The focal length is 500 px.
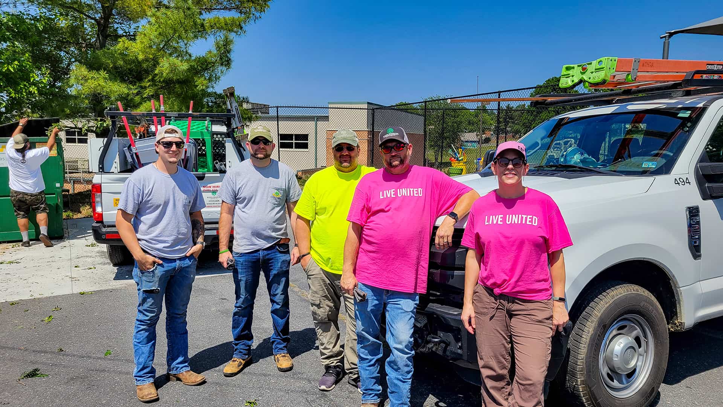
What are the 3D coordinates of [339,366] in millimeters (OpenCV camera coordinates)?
(-171, 1286, 3965)

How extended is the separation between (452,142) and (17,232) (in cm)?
1522

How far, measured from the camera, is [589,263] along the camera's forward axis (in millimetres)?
2951

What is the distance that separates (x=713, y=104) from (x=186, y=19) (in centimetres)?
1175

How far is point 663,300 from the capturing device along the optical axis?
140 inches

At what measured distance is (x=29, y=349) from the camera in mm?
4527

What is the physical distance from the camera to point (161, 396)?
12.2 ft

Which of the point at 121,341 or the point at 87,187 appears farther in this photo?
the point at 87,187

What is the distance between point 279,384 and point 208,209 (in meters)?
3.79

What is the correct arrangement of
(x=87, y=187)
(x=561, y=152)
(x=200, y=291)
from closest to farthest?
1. (x=561, y=152)
2. (x=200, y=291)
3. (x=87, y=187)

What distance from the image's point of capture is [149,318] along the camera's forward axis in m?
3.66

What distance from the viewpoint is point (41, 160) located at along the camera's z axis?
8.74m

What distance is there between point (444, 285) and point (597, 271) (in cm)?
90

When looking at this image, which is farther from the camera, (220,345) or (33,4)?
(33,4)

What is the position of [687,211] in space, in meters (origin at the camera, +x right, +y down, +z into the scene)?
(2.19, 0.05, 3.39)

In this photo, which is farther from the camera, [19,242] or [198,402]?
[19,242]

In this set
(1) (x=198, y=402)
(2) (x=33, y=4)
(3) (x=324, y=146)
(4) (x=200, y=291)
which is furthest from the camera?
(3) (x=324, y=146)

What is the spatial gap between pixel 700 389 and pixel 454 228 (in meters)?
2.44

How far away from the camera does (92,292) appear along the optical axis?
20.6ft

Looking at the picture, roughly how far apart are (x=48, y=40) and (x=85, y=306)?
982 centimetres

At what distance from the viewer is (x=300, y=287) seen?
6.63 m

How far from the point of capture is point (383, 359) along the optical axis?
436 centimetres

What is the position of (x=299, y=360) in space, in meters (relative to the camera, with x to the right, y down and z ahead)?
(-0.53, 1.36, 4.37)
